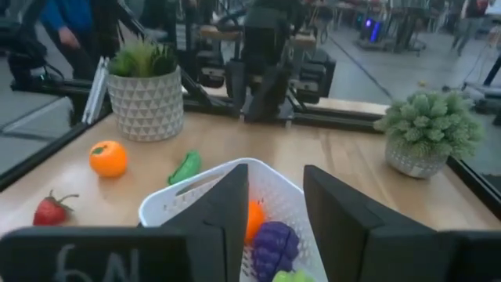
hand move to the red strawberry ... left 248 millimetres / down 132 millimetres / forward 153 millimetres
